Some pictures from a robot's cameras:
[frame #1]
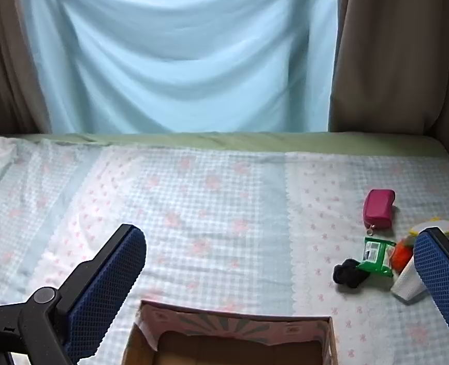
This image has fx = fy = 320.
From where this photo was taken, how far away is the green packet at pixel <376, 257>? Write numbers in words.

Fifty-nine centimetres.

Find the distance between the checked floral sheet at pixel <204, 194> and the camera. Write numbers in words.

Eighty-four centimetres.

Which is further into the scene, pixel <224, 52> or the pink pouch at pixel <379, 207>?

Pixel <224, 52>.

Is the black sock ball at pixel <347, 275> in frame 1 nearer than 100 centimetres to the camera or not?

Yes.

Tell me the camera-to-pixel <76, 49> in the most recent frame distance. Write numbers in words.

One hundred fourteen centimetres.

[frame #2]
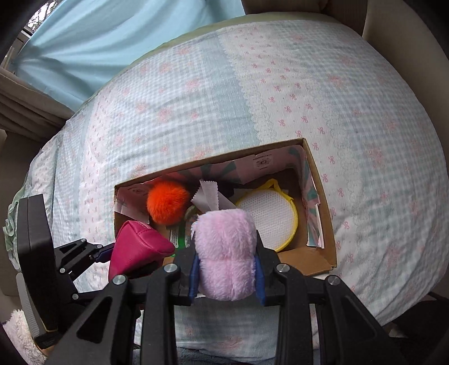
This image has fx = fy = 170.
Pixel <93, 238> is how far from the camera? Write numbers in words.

Forty centimetres.

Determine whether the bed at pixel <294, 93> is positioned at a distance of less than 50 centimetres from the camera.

Yes.

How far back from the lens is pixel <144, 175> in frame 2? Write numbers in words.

Twenty-five centimetres.

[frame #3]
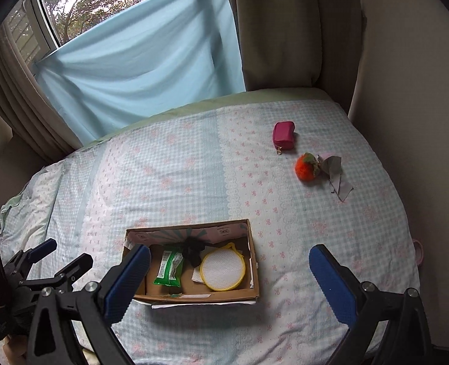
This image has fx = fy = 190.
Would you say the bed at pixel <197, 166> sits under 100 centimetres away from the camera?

Yes.

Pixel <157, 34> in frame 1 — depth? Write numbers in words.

One hundred seven centimetres.

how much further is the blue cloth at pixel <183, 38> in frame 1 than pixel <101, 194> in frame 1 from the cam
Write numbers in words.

Twenty centimetres.

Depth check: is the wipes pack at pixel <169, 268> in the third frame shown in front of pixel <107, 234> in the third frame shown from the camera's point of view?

Yes.

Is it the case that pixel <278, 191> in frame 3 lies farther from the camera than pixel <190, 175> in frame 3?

No.

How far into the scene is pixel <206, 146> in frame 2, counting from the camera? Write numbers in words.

Thirty-four centimetres.

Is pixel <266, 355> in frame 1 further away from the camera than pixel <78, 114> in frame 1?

No.

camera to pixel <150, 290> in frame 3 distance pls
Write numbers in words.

Forty-two centimetres.

